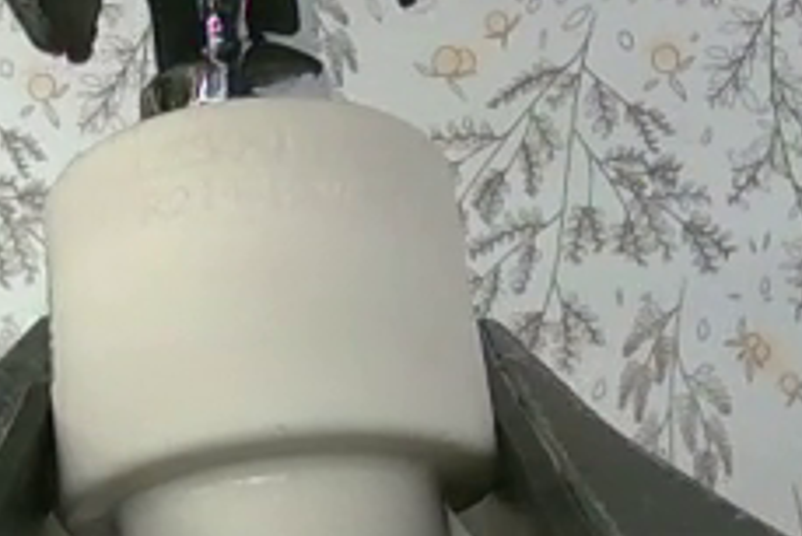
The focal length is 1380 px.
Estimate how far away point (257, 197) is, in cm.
10.7
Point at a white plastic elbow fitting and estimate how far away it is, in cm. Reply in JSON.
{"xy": [274, 422], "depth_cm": 10.0}
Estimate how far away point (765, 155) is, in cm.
43.2
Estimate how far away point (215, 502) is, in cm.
10.2
